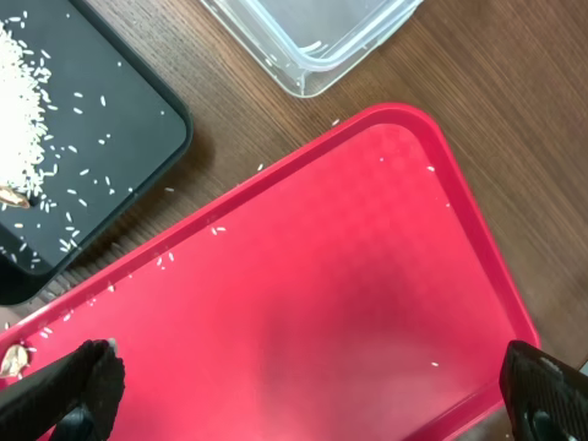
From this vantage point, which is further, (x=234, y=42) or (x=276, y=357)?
(x=276, y=357)

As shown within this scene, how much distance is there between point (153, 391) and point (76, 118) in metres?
0.22

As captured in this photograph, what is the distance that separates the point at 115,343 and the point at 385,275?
22.8cm

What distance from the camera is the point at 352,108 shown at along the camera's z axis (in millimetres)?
318

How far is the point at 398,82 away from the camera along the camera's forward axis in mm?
319

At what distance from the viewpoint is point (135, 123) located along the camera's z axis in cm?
29.8

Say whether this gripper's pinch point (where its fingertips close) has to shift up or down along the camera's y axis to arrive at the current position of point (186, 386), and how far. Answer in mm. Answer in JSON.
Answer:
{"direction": "down", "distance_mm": 105}

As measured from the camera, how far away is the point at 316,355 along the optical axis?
13.61 inches

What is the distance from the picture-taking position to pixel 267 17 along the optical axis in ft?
0.96

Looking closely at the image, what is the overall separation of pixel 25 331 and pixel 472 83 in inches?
16.00

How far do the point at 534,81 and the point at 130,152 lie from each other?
1.112 ft

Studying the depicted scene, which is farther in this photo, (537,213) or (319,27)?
(537,213)

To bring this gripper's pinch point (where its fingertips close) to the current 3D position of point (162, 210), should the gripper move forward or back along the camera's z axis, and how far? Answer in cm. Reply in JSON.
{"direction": "forward", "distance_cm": 21.8}

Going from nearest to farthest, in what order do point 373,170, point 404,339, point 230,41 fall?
point 230,41
point 373,170
point 404,339

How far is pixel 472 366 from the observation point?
366mm

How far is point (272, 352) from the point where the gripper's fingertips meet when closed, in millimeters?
259

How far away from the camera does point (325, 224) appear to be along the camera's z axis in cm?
32.8

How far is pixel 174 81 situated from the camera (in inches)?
11.77

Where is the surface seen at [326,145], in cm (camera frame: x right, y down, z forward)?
(2.6, -5.9, 31.0)

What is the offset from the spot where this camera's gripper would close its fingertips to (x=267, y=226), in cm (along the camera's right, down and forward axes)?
(-2.4, -3.0, 22.8)

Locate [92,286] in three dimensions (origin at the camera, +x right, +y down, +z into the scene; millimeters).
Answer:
(-151, 49, 304)

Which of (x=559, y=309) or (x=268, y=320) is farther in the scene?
(x=559, y=309)

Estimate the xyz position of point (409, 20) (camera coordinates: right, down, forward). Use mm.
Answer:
(93, -161, 314)

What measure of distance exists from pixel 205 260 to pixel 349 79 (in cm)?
18.5

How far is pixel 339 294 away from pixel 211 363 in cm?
12.2

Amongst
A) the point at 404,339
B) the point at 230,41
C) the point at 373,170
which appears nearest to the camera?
the point at 230,41

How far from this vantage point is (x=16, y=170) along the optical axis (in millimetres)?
294
